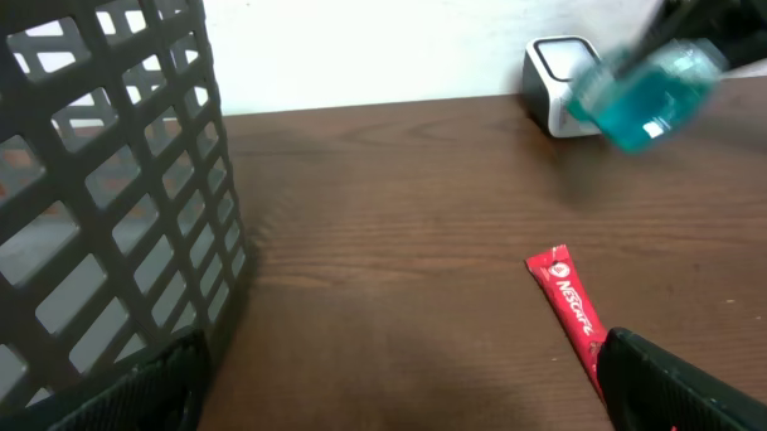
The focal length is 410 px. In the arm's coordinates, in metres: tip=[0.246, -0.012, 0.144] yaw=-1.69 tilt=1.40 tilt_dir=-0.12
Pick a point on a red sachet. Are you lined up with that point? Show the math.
Red sachet: at (551, 266)
Going straight down, the gripper lands: below the image
Error right in the image ≈ 0.112 m
Error up in the image ≈ 0.168 m
Image right, in the arm's axes = (cos(yaw), sin(yaw)) = (cos(-1.69), sin(-1.69)) = (-0.119, -0.993)
Image up, in the arm's axes = (-sin(yaw), cos(yaw)) = (0.993, -0.119)
Move = error right · image right + error up · image up = 0.112 · (-0.119, -0.993) + 0.168 · (0.993, -0.119) = (0.153, -0.131) m
New position = tip + move = (0.246, -0.012) + (0.153, -0.131) = (0.399, -0.143) m
Distance to move = √(0.153² + (-0.131)²) = 0.201 m
Lined up (within 0.02 m)? 0.201 ≥ 0.02, so no
